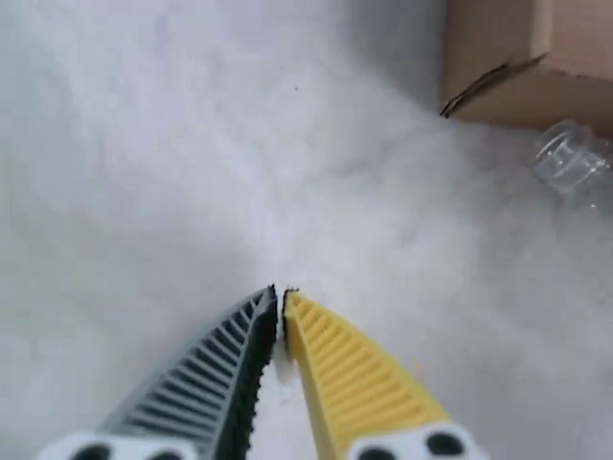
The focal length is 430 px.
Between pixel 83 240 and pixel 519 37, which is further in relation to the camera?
pixel 83 240

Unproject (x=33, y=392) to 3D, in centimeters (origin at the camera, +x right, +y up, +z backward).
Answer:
(-8.5, -5.0, -13.3)

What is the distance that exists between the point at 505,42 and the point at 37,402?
16.4 cm

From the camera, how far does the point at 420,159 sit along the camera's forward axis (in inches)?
5.47

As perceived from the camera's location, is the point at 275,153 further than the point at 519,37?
Yes

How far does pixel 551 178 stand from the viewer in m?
0.142

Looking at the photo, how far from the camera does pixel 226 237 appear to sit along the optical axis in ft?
0.445

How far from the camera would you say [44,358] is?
133 mm

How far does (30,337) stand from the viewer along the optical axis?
0.435 ft

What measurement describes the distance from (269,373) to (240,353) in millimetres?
38

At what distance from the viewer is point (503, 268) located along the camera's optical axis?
0.142m

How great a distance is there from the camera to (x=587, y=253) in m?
0.144

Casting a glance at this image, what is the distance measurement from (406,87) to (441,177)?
0.101 feet

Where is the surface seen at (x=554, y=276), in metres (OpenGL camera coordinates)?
(0.081, -0.015, -0.143)

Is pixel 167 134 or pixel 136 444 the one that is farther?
pixel 167 134

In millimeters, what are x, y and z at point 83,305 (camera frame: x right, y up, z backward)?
(-69, -23, -133)

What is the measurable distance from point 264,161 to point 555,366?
0.118m

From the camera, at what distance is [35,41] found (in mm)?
130

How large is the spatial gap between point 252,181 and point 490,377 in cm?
10.1

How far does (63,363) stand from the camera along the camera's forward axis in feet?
0.438

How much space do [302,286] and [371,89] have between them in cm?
6.6
